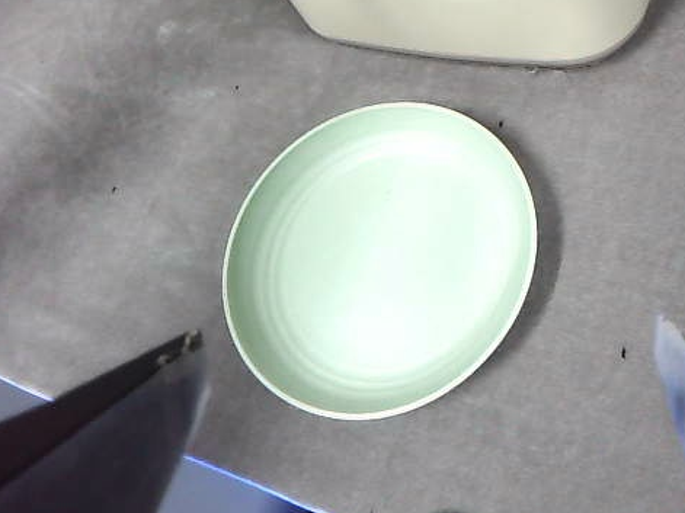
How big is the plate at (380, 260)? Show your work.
Actual size ~ 19.8 cm
Opposite edges: (259, 380), (499, 140)
Apparent size = sqrt((499 - 259)**2 + (380 - 140)**2) = 339 px
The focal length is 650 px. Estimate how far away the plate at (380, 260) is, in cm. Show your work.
Depth = focal length * actual size / apparent size = 650 * 19.8 / 339 = 38.0 cm
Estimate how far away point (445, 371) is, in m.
0.369
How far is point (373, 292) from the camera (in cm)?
40.4
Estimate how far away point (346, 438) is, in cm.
37.8
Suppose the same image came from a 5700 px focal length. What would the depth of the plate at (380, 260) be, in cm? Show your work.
Depth = focal length * actual size / apparent size = 5700 * 19.8 / 339 = 332.9 cm
